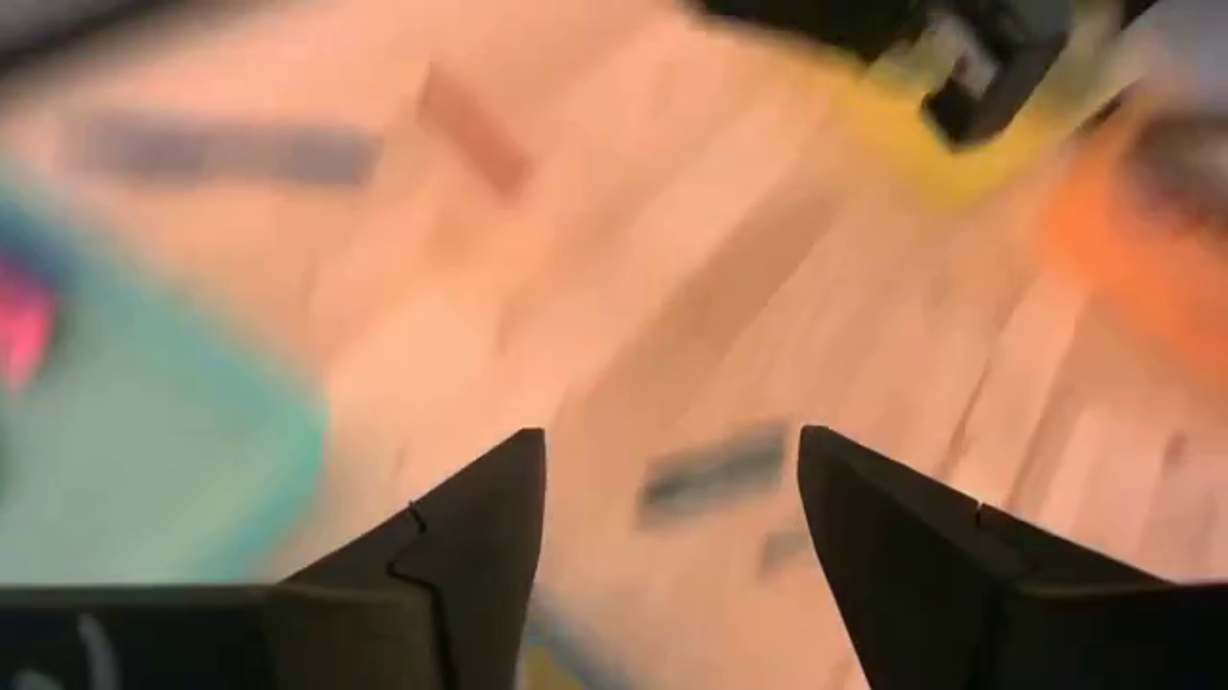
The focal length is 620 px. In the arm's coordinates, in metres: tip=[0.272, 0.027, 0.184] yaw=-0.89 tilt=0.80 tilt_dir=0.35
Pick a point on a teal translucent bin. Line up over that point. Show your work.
Teal translucent bin: at (164, 432)
Going straight down, the gripper lands at: (505, 553)
Error right in the image ≈ -0.148 m
Error up in the image ≈ 0.046 m
Image right, in the arm's axes = (cos(yaw), sin(yaw)) = (cos(-0.89), sin(-0.89)) = (0.629, -0.777)
Image up, in the arm's axes = (-sin(yaw), cos(yaw)) = (0.777, 0.629)
Move = error right × image right + error up × image up = -0.148 × (0.629, -0.777) + 0.046 × (0.777, 0.629) = (-0.057, 0.144) m
New position = tip + move = (0.272, 0.027) + (-0.057, 0.144) = (0.215, 0.171) m
Distance to move = √((-0.057)² + 0.144²) = 0.155 m
Lined up to begin with (within 0.02 m)? 0.155 ≥ 0.02, so no
